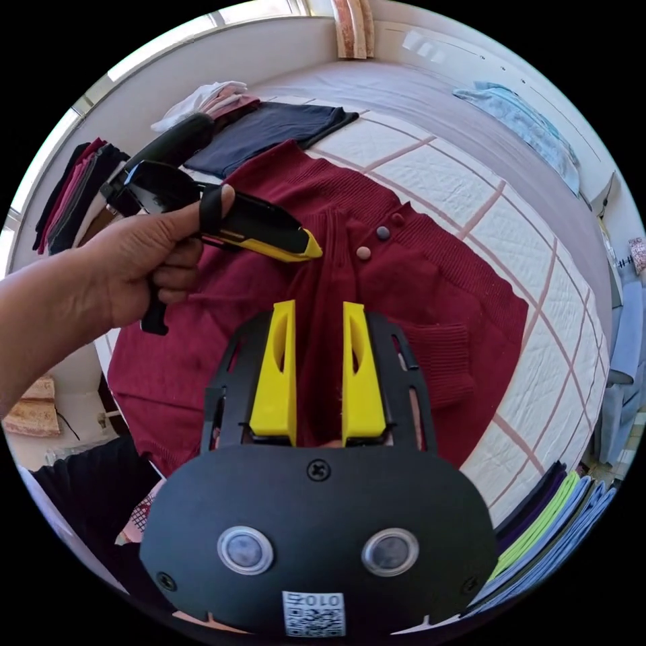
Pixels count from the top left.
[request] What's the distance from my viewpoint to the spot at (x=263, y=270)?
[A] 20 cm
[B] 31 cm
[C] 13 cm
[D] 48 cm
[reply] A
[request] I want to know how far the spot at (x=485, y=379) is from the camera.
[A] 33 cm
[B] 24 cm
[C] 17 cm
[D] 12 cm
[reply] C
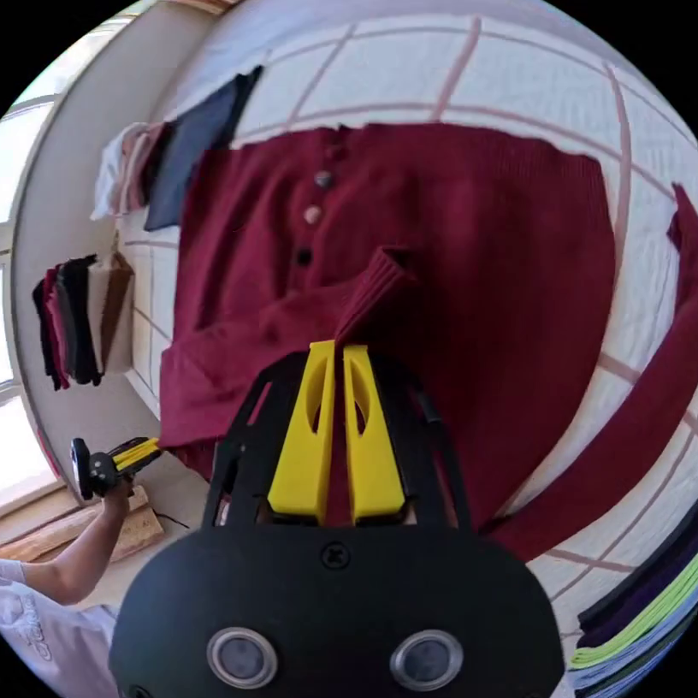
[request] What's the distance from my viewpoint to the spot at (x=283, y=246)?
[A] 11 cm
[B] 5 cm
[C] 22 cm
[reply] C
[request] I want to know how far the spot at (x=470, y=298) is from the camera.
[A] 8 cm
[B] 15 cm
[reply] B
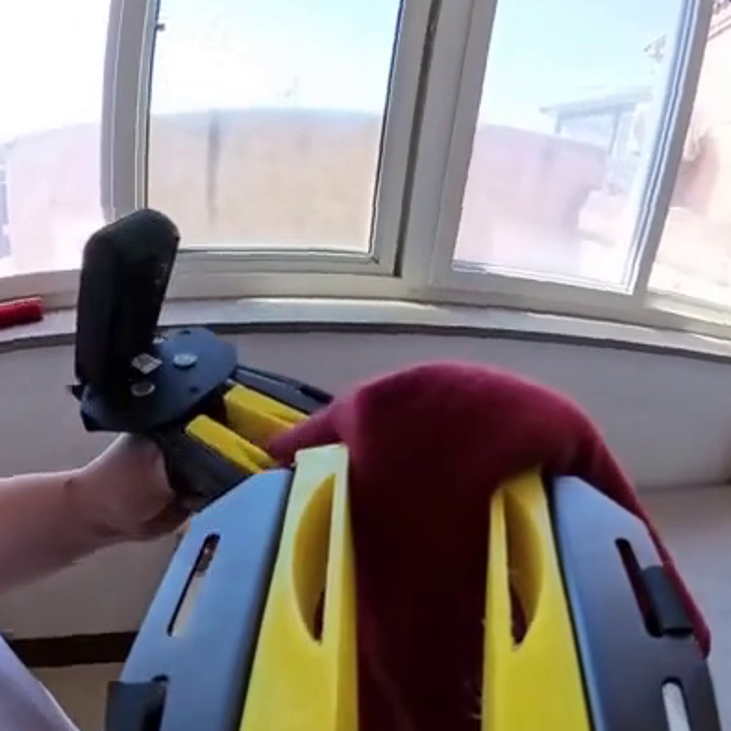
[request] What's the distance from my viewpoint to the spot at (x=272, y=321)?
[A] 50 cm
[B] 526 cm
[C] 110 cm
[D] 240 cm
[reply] C
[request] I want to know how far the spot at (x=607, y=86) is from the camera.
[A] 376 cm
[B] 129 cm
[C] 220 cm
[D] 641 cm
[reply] B
